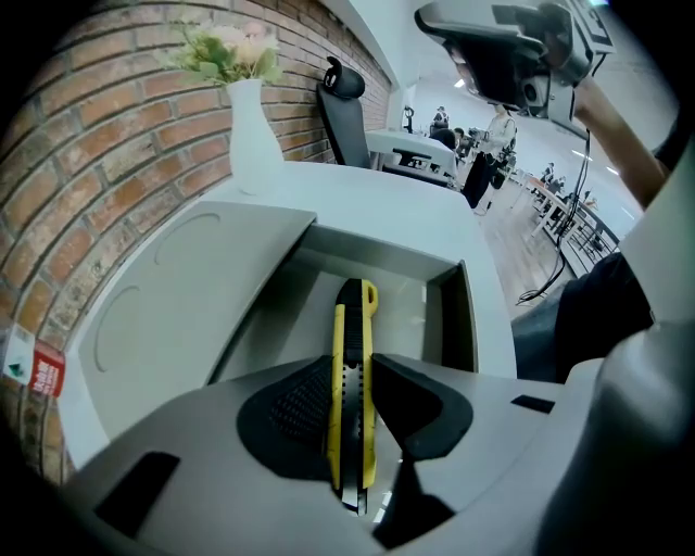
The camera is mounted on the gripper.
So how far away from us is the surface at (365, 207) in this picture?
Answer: about 9.7 inches
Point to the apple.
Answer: The camera can't see the apple from here.
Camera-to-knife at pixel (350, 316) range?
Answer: about 4.5 inches
